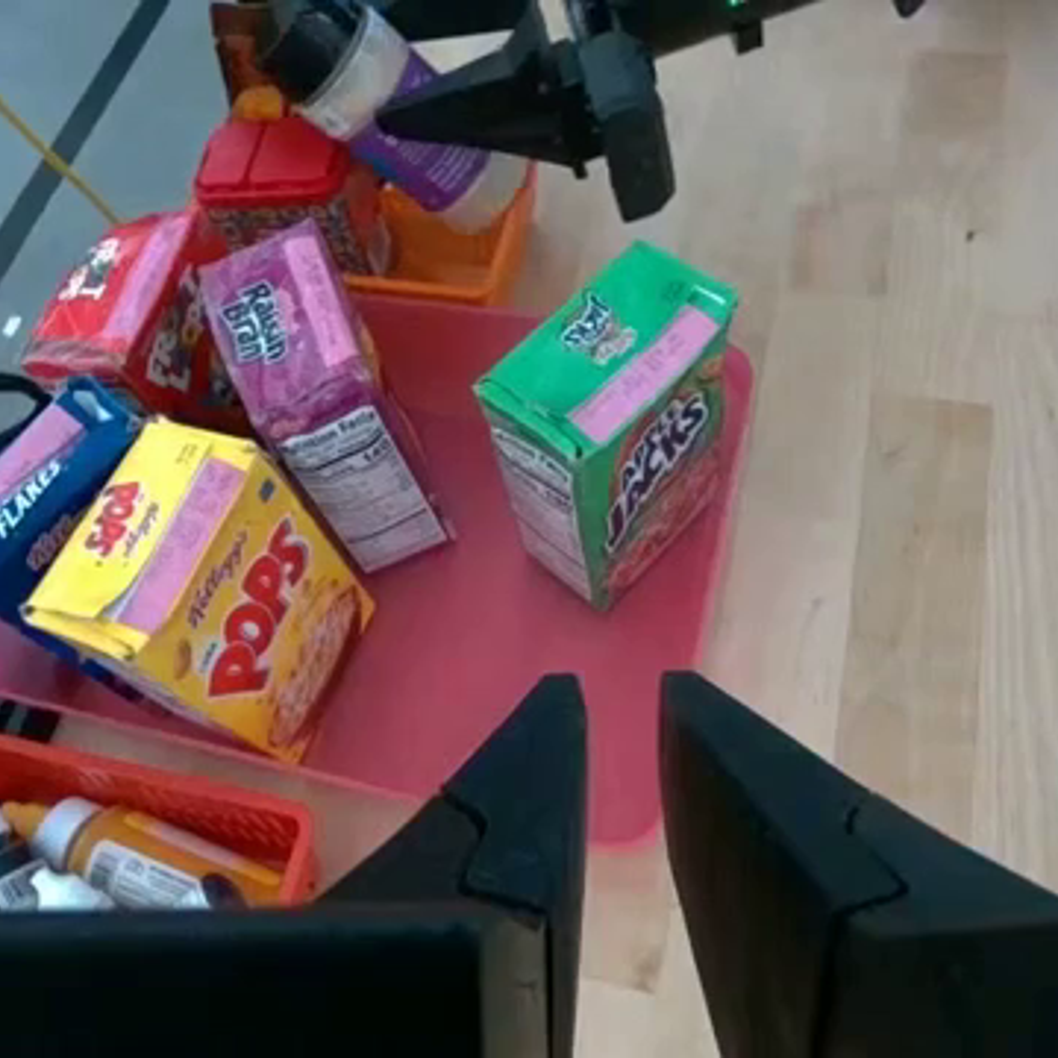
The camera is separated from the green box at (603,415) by 271 mm.
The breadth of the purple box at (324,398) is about 40 mm.
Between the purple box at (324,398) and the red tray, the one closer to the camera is the purple box.
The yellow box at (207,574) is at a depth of 276 mm.
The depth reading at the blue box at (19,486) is 281 mm.
